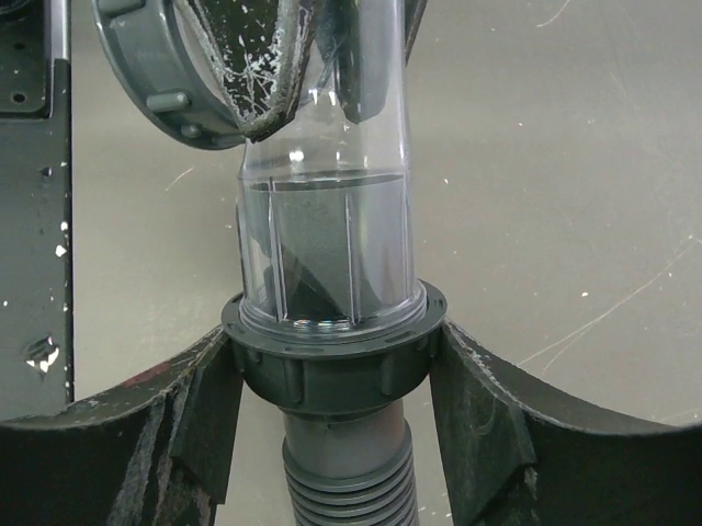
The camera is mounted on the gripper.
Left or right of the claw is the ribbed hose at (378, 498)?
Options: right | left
right
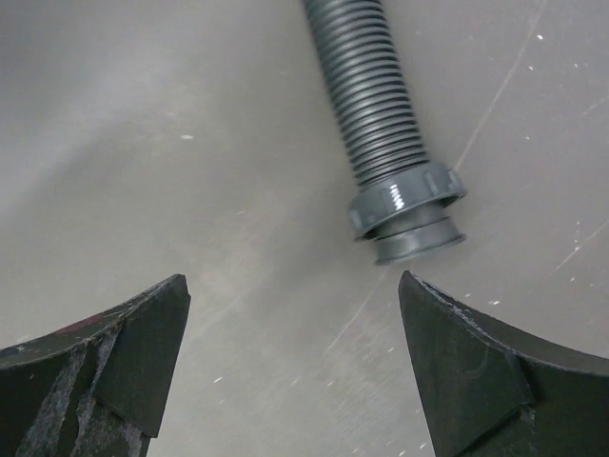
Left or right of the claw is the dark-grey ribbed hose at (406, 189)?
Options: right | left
right
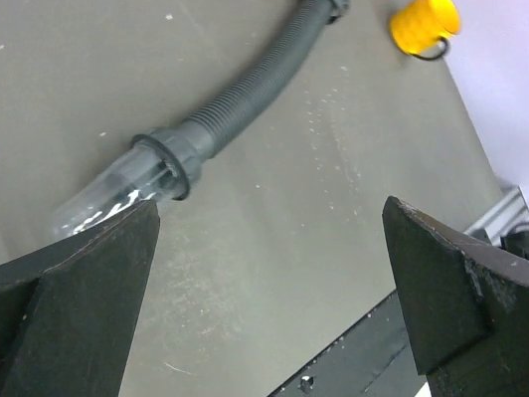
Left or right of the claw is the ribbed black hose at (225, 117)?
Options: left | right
left
